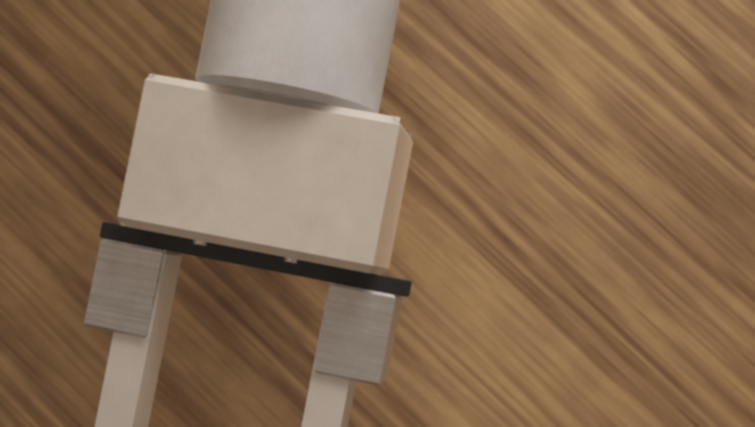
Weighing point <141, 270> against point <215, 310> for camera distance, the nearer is point <141, 270>.
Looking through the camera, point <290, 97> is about 18.0 inches away.
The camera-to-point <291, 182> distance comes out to 17.9 inches.
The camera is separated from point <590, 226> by 24.6 inches.
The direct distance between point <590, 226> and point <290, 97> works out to 8.7 inches.
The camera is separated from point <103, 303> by 18.6 inches.
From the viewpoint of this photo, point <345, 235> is 17.7 inches away.
